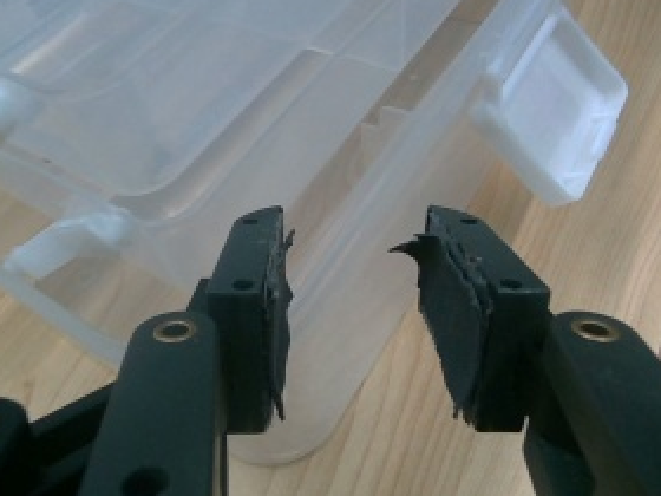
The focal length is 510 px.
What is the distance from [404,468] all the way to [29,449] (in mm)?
152

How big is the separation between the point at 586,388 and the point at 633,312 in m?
0.176

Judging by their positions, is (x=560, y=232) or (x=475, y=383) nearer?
(x=475, y=383)

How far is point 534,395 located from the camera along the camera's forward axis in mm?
78

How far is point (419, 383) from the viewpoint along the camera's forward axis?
0.669 feet

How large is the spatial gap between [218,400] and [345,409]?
0.479ft

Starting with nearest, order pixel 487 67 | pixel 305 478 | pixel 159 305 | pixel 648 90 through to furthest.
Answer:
pixel 487 67 < pixel 305 478 < pixel 159 305 < pixel 648 90

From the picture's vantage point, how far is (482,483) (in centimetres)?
18.0

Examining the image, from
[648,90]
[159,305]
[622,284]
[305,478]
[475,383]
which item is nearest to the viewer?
[475,383]

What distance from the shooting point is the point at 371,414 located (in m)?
0.199

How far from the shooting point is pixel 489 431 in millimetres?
83

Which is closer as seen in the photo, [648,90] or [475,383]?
[475,383]

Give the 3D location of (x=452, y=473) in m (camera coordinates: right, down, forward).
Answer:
(0.044, 0.081, 0.183)

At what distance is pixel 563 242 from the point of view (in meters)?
0.236

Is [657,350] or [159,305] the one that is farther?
[159,305]

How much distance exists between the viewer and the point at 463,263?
88 mm

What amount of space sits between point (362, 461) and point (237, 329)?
0.131m

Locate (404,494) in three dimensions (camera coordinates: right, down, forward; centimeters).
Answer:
(2.6, 8.8, 18.1)

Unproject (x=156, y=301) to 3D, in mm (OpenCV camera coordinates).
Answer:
(-83, 25, 243)

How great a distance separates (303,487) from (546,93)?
16.9cm

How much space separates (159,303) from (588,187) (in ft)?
0.710

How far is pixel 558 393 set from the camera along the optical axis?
69mm

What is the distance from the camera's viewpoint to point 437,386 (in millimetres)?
203
